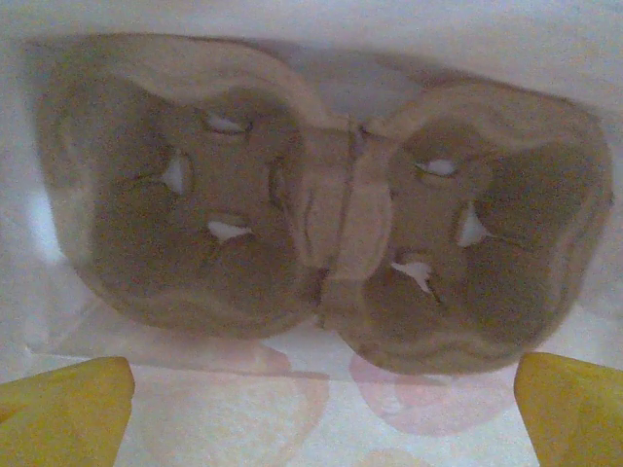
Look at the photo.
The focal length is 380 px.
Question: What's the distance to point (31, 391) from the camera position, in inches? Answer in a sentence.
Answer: That's 2.9 inches.

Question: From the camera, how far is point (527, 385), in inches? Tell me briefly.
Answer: Estimated at 3.5 inches.

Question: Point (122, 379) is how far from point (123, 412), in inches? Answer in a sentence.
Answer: That's roughly 0.3 inches.

